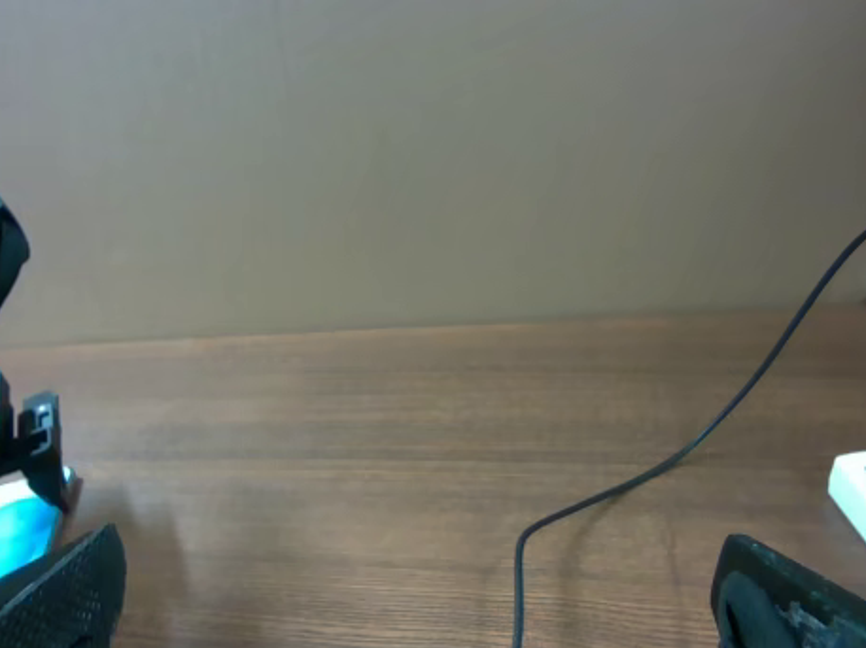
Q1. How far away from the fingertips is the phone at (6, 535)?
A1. I estimate 41.9 cm.

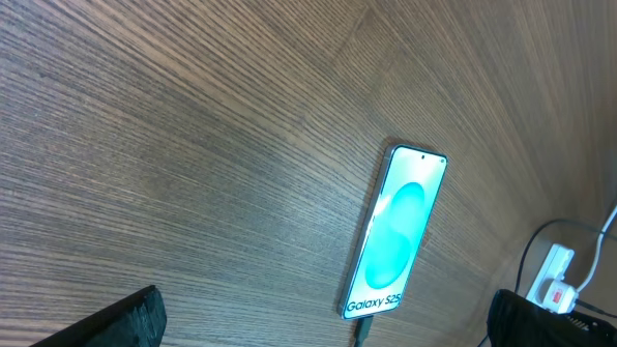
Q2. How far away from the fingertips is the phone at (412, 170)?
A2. I estimate 17.9 cm.

